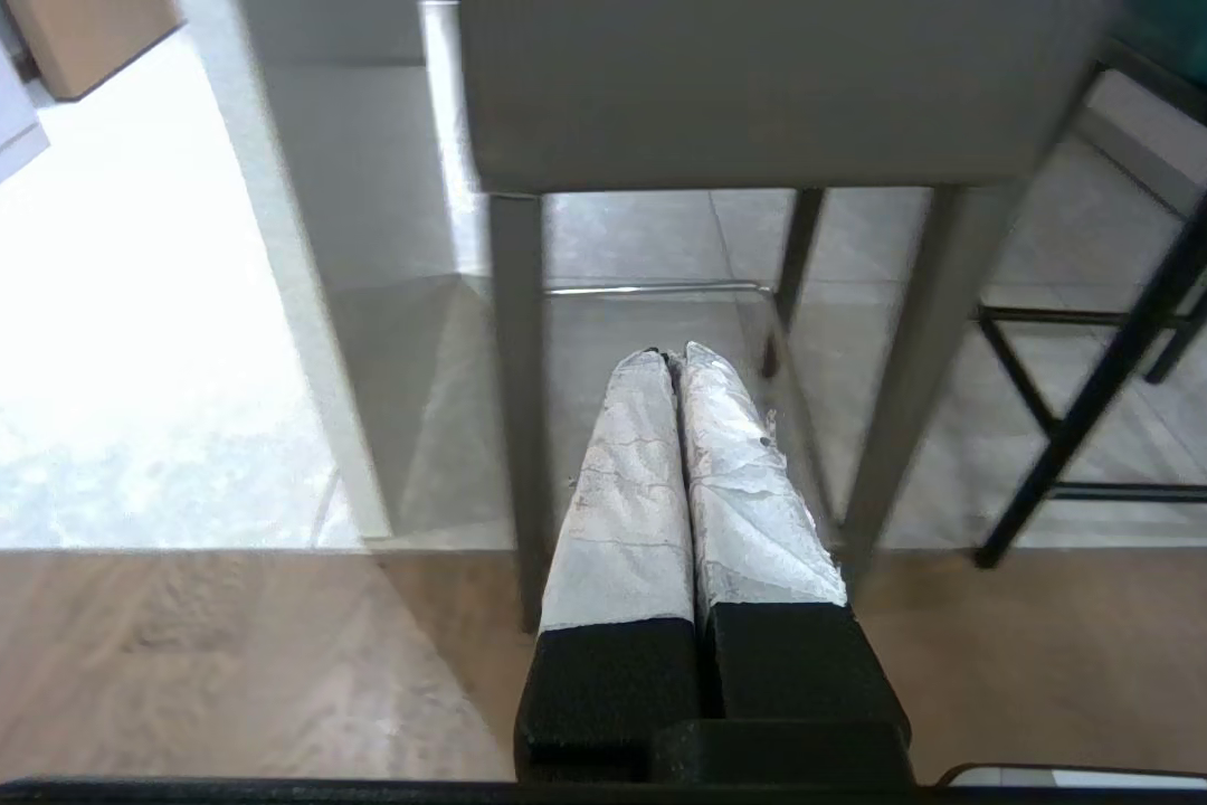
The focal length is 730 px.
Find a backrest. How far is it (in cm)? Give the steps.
Position in the image: (631, 93)
Edges: (465, 96), (1071, 96)
Size in the image = 1071 - 465 = 606 px
Real size ≈ 36.3 cm
Distance from the camera = focal length * real size / size in the image = 730 * 36.3 / 606 = 43.7 cm
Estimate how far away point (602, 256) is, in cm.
138.8
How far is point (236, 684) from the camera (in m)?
0.763
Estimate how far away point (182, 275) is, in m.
1.310
